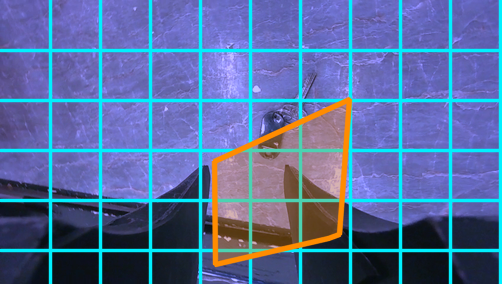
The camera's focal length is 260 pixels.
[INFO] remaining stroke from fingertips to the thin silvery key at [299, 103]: 3.6 inches
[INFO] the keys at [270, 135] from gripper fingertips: 4.0 inches
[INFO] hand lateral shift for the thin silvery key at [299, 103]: right by 1.9 inches
